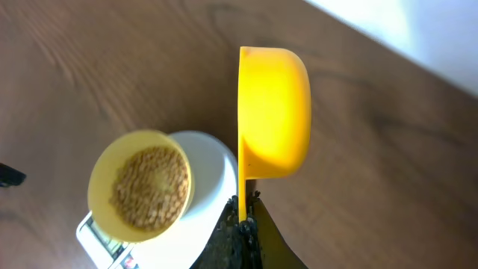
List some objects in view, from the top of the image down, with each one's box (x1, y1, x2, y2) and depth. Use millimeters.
1. yellow bowl: [88, 130, 194, 243], 282 mm
2. white plate: [131, 131, 238, 268], 294 mm
3. brown beans: [110, 146, 189, 231], 292 mm

